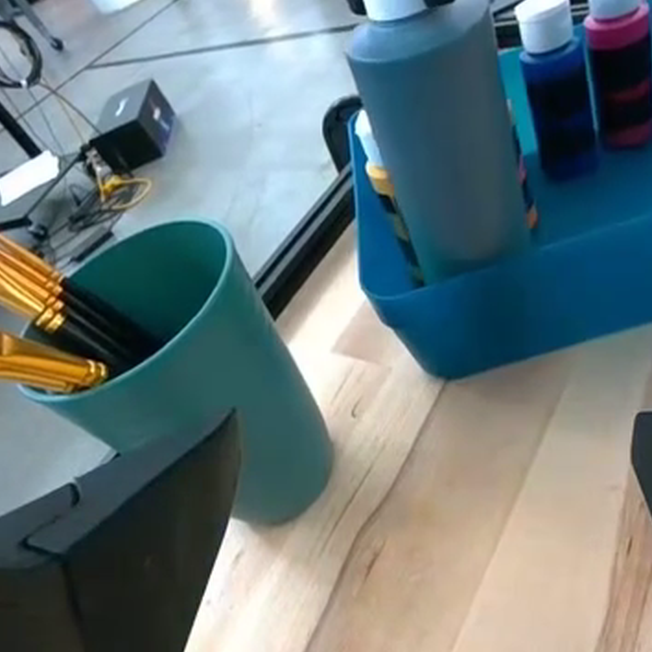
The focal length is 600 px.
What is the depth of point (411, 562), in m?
0.236
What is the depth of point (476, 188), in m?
0.221
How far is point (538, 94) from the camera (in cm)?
32.8
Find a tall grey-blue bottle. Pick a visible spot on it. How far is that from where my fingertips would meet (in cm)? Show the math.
Where the fingertips would meet: pixel (440, 434), depth ≈ 11.0 cm
Tall grey-blue bottle: pixel (435, 129), depth ≈ 20.1 cm
Forward = object depth − fingertip depth = 20.1 − 11.0 = 9.1 cm
Right of the fingertips ≈ 0.7 cm
Down from the fingertips ≈ -8.7 cm
Distance = √(forward² + right² + down²) = √(9.1² + 0.7² + (-8.7)²) = 12.6 cm
